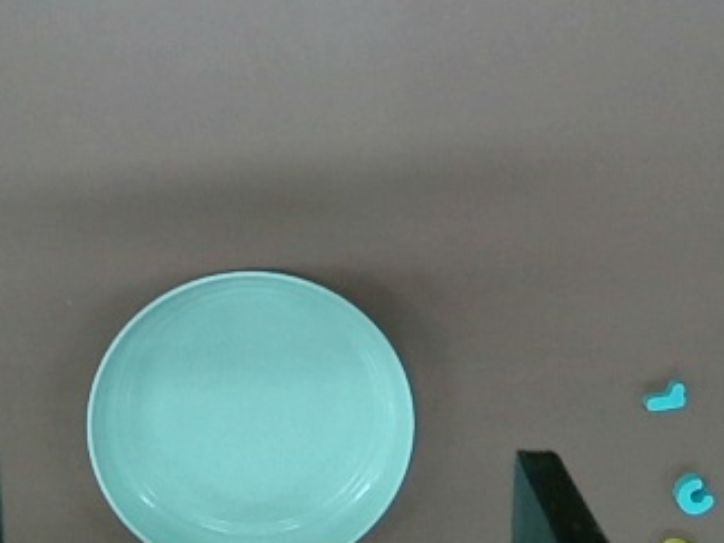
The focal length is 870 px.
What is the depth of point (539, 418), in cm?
55.8
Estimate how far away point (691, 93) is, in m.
0.530
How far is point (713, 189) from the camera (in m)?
0.540
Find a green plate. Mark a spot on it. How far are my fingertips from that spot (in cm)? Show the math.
Where the fingertips would meet: pixel (259, 471), depth ≈ 16.4 cm
Green plate: pixel (249, 402), depth ≈ 54.7 cm
Forward = object depth - fingertip depth = 54.7 - 16.4 = 38.3 cm
Right of the fingertips ≈ -3.0 cm
Down from the fingertips ≈ 10.2 cm
Straight-line distance = √(forward² + right² + down²) = √(38.3² + (-3.0)² + 10.2²) = 39.7 cm
